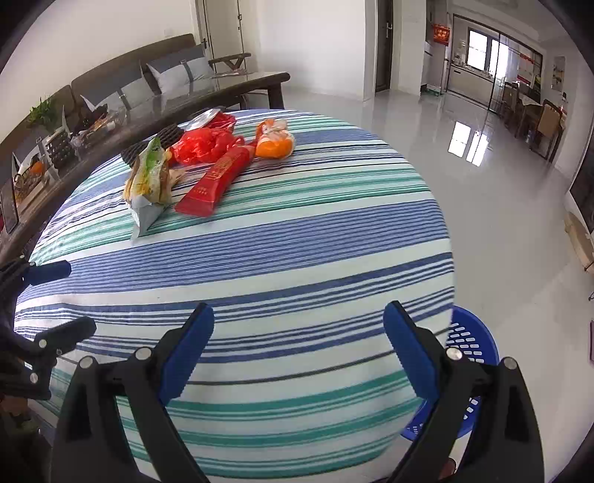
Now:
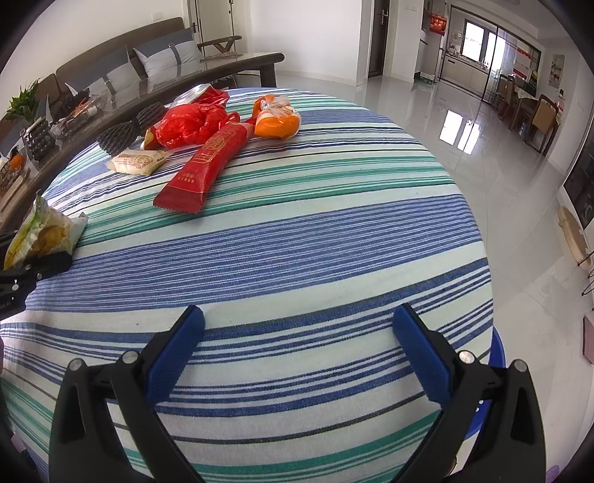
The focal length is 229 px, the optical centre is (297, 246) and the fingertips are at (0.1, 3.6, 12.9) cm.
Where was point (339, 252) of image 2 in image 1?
[315, 246]
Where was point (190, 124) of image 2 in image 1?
[203, 146]
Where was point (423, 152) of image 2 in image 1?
[403, 164]
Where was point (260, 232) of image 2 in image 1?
[256, 232]
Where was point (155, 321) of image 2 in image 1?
[173, 295]
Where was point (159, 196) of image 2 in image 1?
[179, 205]
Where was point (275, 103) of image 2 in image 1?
[274, 127]
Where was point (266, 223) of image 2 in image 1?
[261, 225]
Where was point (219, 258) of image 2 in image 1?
[224, 250]
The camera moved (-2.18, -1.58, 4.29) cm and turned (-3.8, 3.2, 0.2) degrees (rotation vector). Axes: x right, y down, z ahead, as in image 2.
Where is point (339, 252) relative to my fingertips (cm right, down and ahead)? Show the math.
Match in image 1: (315, 246)
Lens distortion: small
Corrected for the turn = (315, 246) rotated by (3.8, -3.2, -0.2) degrees = (302, 231)
Shift in x = 302 - 339 = -37 px
Pixels from centre = 302 - 297 = 5 px
Depth = (focal length × move right - pixels from centre × move ahead) / shift = (229 × (-2.18) - 5 × 4.29) / (-37) = (-499.22 - 21.45) / (-37) = -520.67 / (-37) = 14.1 cm
Right of the camera = (x - centre x) × depth / focal length = (339 - 297) × 14.1 / 229 = 2.6 cm
Down from the camera = (y - centre y) × depth / focal length = (252 - 246) × 14.1 / 229 = 0.4 cm
From the fingertips = (right, down, depth) - fingertips = (2.6, 0.4, 14.1) - (0.1, 3.6, 12.9) = (2.5, -3.2, 1.2) cm
If I closed now, would that point be between the fingertips? no
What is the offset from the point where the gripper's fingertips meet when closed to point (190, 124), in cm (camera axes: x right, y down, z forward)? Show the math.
Match in image 1: (203, 146)
Lens distortion: too large to triangulate
Depth ≈ 20.4 cm
Right of the camera ≈ -11.7 cm
Down from the camera ≈ -13.3 cm
From the fingertips = (right, down, depth) - fingertips = (-11.7, -13.3, 20.4) - (0.1, 3.6, 12.9) = (-11.8, -16.9, 7.5) cm
If I closed now, would that point be between the fingertips? no
